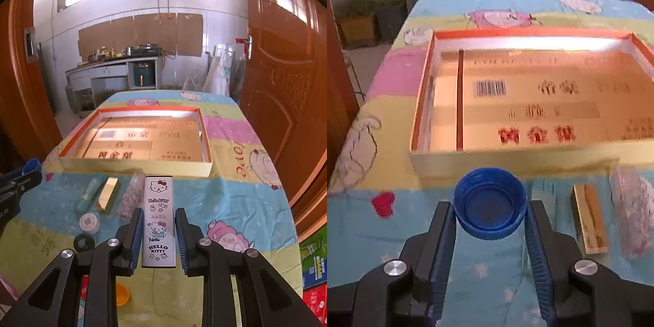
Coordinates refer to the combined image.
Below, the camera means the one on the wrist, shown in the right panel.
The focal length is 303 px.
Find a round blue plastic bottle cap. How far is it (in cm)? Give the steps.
Location: (488, 203)
Edge pixels: (478, 168), (502, 238)
Size in pixels = sqrt((502 - 478)^2 + (238 - 168)^2) = 74 px
Real size ≈ 3.0 cm
Distance from the camera = focal length * real size / size in pixels = 303 * 3.0 / 74 = 12.3 cm
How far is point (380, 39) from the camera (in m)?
1.816
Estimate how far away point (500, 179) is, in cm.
12.4
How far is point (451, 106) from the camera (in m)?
0.319
